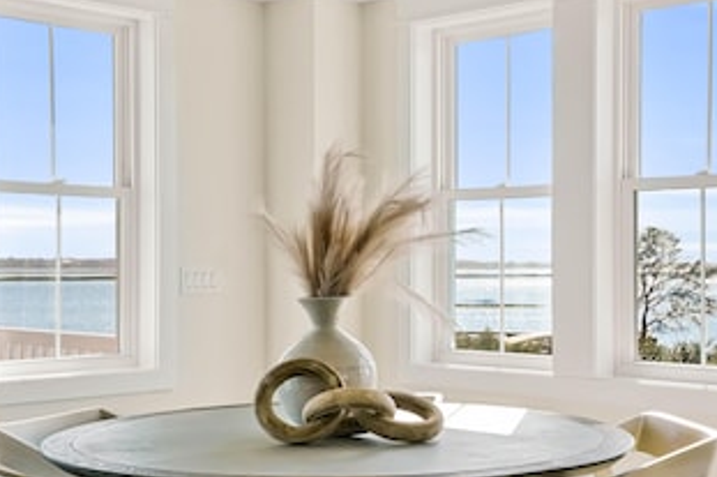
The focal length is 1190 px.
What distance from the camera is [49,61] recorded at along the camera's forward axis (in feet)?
16.3

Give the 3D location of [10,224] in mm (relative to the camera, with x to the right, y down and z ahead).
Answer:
(-1380, -52, 4787)

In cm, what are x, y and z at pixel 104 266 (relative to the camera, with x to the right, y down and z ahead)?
(-108, 12, 512)

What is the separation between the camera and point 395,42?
545 centimetres

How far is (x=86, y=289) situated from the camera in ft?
16.6

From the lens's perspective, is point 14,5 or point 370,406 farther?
point 14,5

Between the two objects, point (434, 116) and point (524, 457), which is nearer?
point (524, 457)

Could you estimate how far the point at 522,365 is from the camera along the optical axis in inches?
200

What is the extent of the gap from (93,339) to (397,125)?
5.39ft

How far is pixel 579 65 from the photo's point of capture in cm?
474

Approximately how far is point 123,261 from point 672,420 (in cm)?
265

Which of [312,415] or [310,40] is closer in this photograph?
[312,415]

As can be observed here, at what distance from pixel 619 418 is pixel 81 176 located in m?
2.41

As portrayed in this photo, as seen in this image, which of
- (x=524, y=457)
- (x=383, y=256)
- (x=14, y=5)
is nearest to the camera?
(x=524, y=457)

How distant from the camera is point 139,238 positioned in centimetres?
519

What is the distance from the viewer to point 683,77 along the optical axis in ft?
14.9

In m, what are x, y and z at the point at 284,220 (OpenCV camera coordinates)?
(-0.34, -0.08, 5.47)

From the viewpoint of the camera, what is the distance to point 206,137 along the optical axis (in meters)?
5.33

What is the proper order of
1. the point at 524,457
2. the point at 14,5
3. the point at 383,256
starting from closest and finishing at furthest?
the point at 524,457, the point at 383,256, the point at 14,5

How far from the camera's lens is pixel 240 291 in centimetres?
546

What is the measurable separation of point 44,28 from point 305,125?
1.17 m

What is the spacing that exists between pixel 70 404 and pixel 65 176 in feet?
3.09

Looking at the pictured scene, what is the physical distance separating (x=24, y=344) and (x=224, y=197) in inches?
44.1
